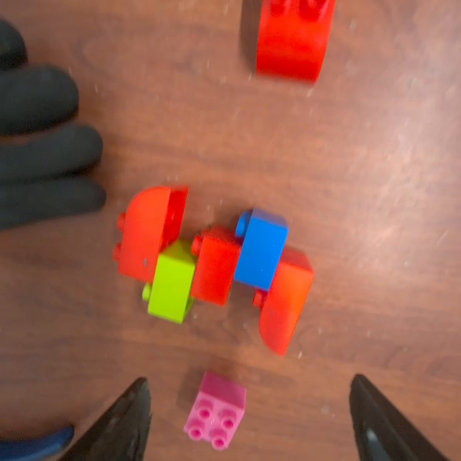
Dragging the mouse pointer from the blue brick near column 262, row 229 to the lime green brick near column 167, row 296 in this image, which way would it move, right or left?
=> left
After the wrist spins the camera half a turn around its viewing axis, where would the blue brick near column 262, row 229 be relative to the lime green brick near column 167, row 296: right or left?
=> left
